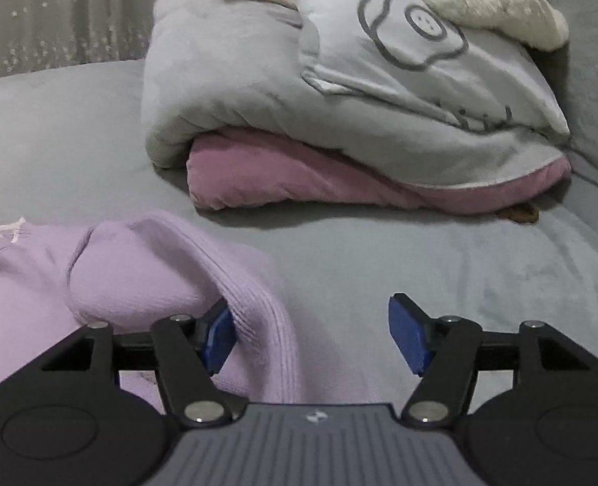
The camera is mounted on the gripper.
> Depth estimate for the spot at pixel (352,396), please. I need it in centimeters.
Somewhere near 20.8 cm.
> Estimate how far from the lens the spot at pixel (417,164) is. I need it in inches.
Its depth is about 14.9 in.
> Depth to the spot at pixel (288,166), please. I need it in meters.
Close to 0.372 m.
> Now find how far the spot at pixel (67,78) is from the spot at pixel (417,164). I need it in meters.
roughly 1.069 m
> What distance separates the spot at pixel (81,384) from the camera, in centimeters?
Close to 6.2 cm.
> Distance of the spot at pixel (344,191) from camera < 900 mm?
Yes.
